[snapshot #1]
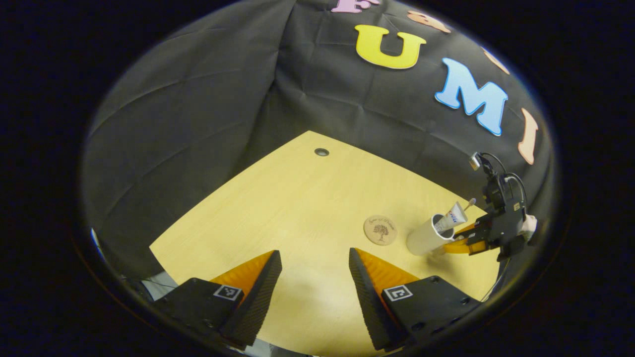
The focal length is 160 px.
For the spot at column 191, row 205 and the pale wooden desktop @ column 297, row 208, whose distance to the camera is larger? the spot at column 191, row 205
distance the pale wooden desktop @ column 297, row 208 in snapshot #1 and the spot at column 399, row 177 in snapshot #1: 43.7 centimeters
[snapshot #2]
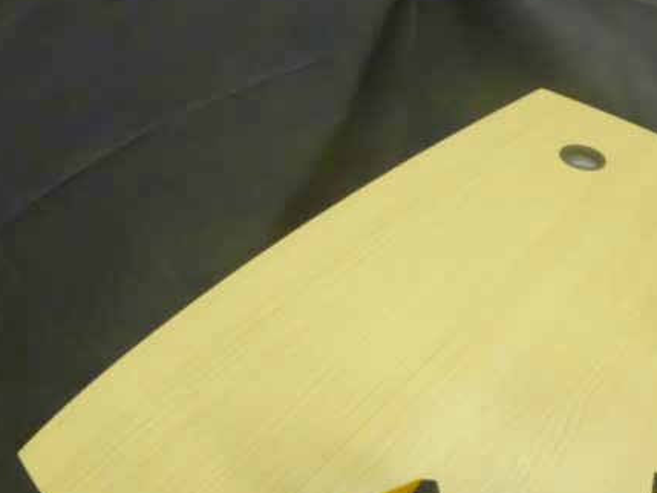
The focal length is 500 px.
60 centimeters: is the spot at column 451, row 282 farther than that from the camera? no
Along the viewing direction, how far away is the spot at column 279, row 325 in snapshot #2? 41.4 centimeters
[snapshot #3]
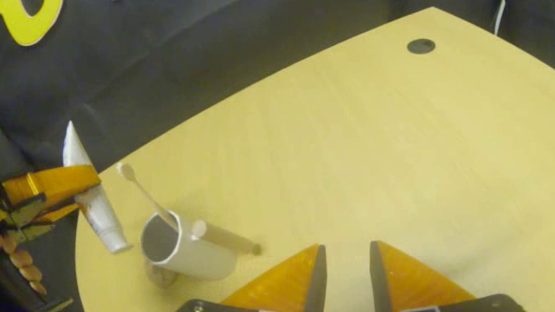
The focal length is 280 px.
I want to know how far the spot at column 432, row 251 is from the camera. 22.7 centimeters
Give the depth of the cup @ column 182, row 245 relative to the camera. 26.8 centimeters
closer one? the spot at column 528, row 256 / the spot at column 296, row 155 the spot at column 528, row 256
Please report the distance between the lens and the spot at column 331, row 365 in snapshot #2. 37.5 centimeters
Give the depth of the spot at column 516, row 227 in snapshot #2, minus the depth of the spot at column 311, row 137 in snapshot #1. -27.0 centimeters
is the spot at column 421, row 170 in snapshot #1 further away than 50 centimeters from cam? yes
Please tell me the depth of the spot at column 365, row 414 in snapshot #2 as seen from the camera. 33.9 centimeters
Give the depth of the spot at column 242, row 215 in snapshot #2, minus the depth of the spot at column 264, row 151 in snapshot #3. 47.8 centimeters
